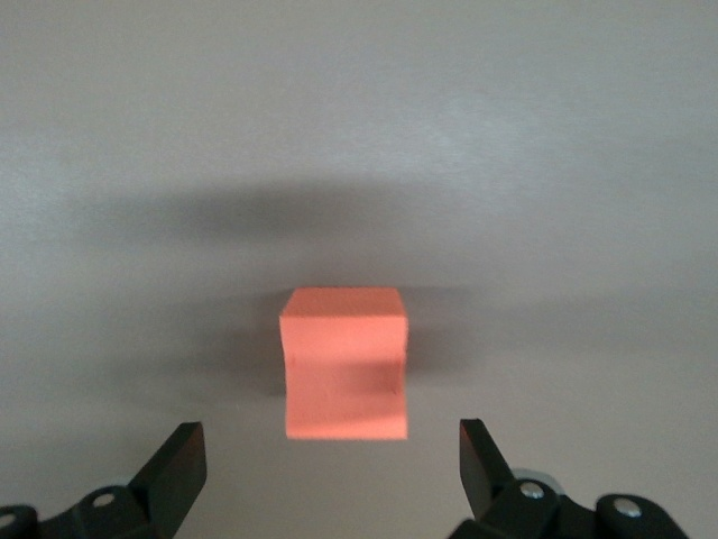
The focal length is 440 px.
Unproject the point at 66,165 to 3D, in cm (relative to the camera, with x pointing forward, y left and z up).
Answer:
(25.0, 17.2, 6.1)

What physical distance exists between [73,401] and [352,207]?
0.22m

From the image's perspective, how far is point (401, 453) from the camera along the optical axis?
281 mm

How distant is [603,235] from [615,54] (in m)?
0.10

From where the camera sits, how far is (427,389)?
0.894 ft

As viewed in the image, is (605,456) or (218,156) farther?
(605,456)

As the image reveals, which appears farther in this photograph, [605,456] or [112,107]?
[605,456]

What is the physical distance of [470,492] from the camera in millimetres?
136

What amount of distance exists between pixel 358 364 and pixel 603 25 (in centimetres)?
22.0

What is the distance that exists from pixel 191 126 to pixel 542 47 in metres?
0.20

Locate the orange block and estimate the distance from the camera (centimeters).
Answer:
(342, 362), 20.4 centimeters

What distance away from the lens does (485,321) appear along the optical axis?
263 mm

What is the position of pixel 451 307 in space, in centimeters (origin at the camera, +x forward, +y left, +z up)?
(26.2, -5.4, -2.2)

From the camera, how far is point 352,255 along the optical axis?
25.7 centimetres

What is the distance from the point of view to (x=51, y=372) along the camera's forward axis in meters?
0.28

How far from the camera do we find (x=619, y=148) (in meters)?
0.24

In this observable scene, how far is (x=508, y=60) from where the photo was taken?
0.23 m

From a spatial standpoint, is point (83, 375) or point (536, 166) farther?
point (83, 375)
